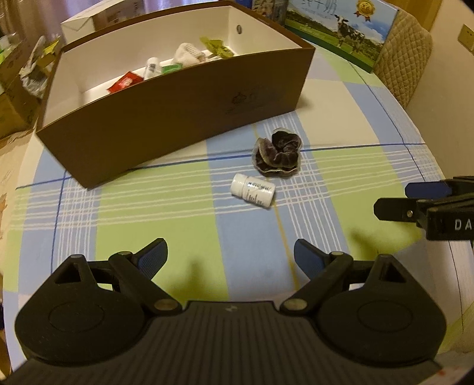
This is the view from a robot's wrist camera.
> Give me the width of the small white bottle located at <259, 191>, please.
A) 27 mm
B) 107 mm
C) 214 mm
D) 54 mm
A)
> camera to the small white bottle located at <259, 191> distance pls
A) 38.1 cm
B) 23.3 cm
B)
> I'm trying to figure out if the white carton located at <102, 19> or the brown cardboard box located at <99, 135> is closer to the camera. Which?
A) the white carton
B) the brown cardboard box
B)
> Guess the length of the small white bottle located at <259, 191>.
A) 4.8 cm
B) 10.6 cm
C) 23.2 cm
A)
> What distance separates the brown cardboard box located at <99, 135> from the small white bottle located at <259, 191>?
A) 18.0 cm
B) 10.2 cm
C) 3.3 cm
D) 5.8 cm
A)
